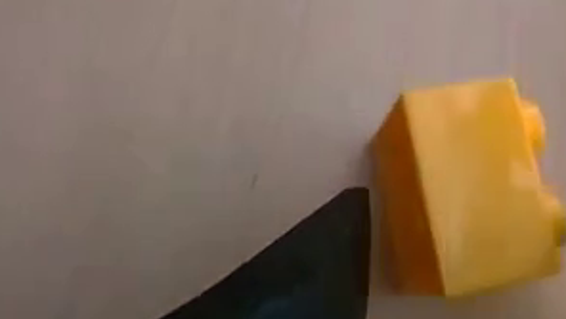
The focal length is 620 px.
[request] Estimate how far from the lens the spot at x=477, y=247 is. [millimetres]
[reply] 90
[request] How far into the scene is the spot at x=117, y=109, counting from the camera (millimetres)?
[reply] 126
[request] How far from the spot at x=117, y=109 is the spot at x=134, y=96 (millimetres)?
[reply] 4
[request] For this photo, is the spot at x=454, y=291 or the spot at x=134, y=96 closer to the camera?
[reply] spot at x=454, y=291
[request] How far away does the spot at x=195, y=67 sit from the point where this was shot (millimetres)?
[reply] 127
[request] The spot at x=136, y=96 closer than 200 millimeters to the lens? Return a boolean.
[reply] true
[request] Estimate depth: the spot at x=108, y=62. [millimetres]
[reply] 128
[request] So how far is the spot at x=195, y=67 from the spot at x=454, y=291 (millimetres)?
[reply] 68
